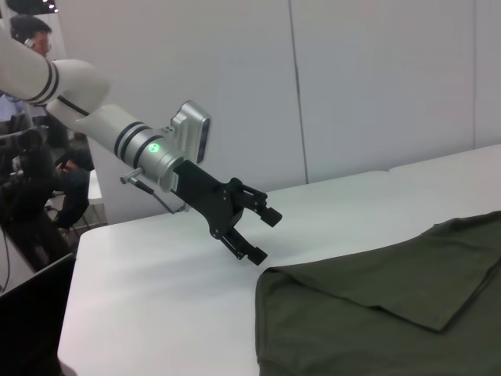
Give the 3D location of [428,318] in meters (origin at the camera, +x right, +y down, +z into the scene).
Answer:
(0.178, 0.133, 0.490)

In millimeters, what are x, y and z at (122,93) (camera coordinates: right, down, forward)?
(-244, -175, 878)

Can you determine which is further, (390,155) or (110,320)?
(390,155)

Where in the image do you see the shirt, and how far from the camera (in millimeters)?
(390, 313), 510 millimeters

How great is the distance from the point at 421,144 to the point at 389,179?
0.587 ft

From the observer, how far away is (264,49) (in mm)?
920

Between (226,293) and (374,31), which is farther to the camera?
(374,31)

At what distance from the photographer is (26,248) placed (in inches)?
74.42

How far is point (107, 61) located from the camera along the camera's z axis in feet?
2.797

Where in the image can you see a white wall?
(375, 78)

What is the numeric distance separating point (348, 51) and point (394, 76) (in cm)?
12.2

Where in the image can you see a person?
(32, 35)

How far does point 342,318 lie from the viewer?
0.514 metres

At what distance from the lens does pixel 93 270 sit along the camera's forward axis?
2.338 ft

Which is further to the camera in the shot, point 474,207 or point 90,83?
point 474,207

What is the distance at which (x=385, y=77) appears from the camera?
1007mm

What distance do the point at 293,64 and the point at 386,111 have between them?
0.786ft

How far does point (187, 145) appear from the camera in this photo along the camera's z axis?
668 mm

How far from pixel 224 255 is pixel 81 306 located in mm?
207

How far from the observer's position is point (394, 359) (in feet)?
1.436
